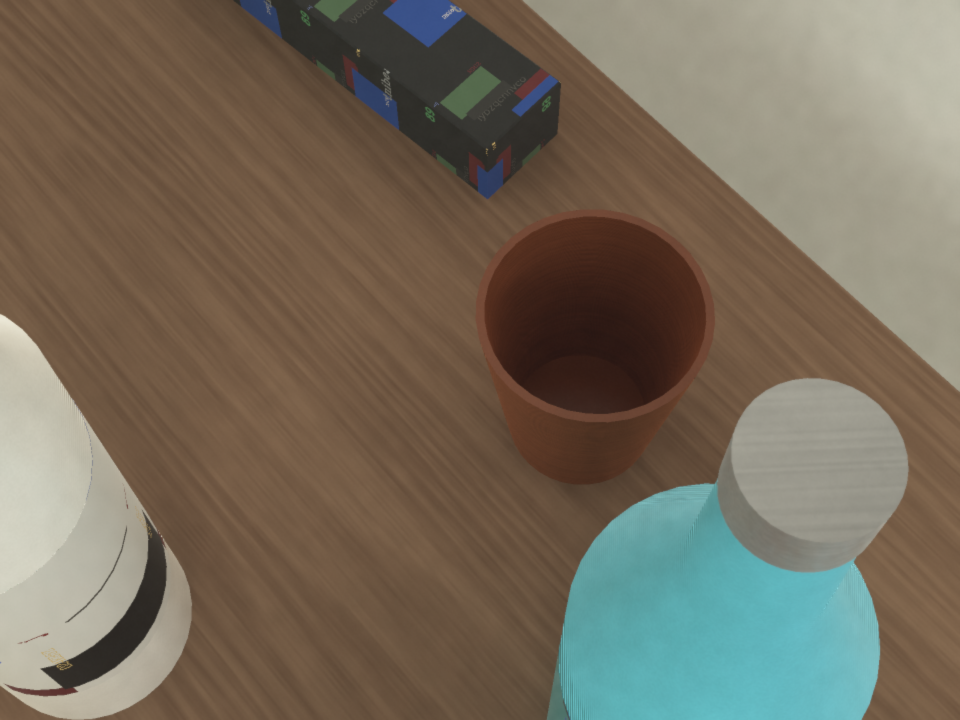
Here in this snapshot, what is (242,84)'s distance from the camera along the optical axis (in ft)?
2.118

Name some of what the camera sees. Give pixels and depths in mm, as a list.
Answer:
- bottle [742, 576]: 269 mm

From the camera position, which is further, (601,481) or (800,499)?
(601,481)

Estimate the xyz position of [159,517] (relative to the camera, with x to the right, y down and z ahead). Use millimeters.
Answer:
(-124, 61, 559)

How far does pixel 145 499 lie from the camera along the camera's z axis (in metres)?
0.562

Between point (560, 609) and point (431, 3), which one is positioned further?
point (431, 3)

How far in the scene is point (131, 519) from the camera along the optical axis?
0.453 meters

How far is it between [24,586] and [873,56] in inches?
19.39

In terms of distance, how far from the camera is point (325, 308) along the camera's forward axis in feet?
1.960

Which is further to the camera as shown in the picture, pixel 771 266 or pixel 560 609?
pixel 771 266

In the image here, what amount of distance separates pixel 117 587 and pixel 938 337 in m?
0.533

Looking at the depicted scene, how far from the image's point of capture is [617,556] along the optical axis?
33.7 centimetres

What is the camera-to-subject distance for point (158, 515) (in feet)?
1.836

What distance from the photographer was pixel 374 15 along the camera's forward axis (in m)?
0.613

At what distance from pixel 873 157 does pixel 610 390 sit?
0.269 m

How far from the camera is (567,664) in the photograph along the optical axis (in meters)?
0.353

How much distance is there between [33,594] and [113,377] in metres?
0.191

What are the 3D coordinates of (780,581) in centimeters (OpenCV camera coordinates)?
(5.5, 4.0, 26.3)
